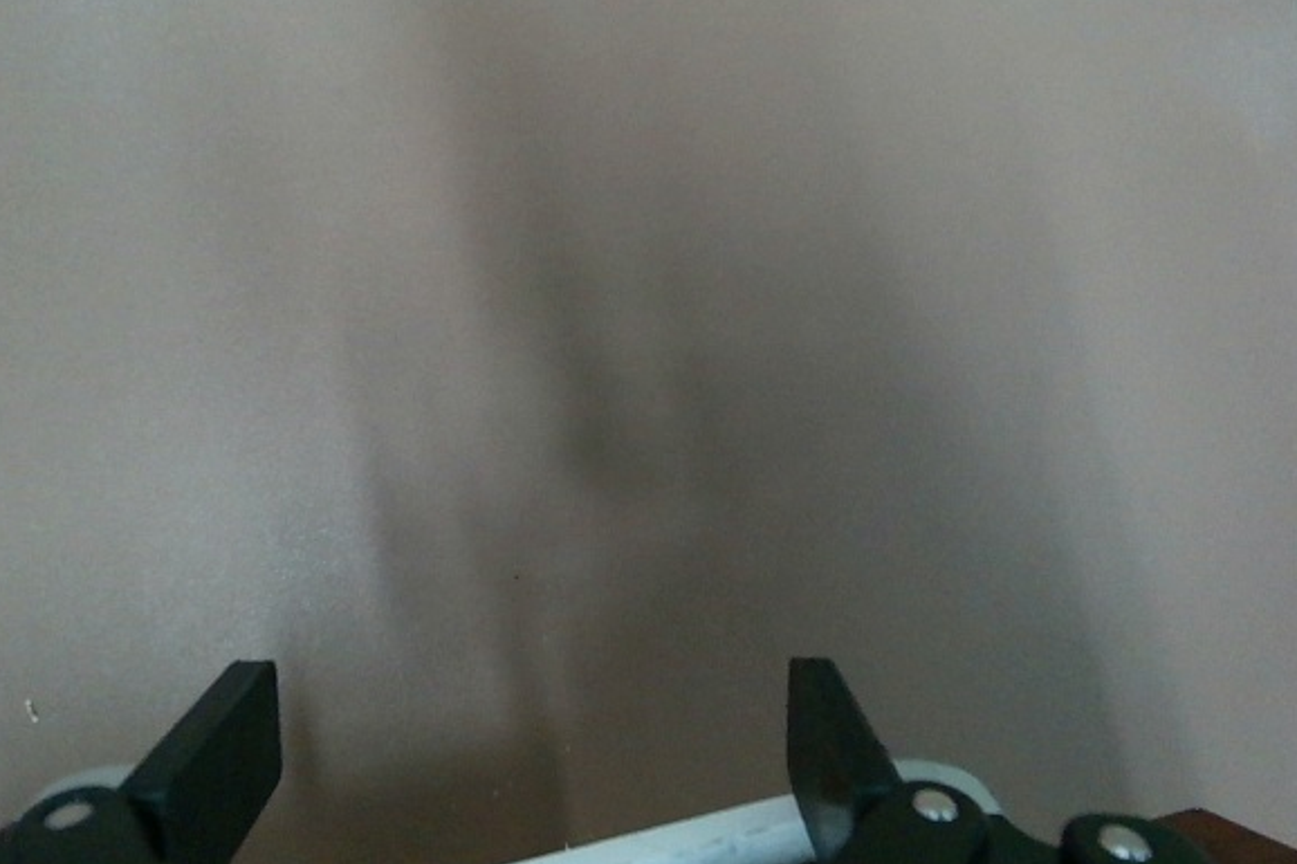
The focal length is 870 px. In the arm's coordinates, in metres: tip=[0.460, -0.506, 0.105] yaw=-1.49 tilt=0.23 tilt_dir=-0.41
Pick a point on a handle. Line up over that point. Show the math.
Handle: at (696, 844)
Going straight down, the gripper lands at: (521, 594)
Gap right in the image: about 0.029 m
Gap up in the image: about -0.028 m
Image right, in the arm's axes = (cos(yaw), sin(yaw)) = (cos(-1.49), sin(-1.49)) = (0.081, -0.997)
Image up, in the arm's axes = (-sin(yaw), cos(yaw)) = (0.997, 0.081)
Move = gap right * image right + gap up * image up = 0.029 * (0.081, -0.997) + (-0.028) * (0.997, 0.081) = (-0.026, -0.031) m
Target = tip + move = (0.460, -0.506) + (-0.026, -0.031) = (0.434, -0.537) m
Distance to move = sqrt((-0.026)^2 + (-0.031)^2) = 0.040 m
Already lined up (within 0.02 m)? 0.040 >= 0.02, so no
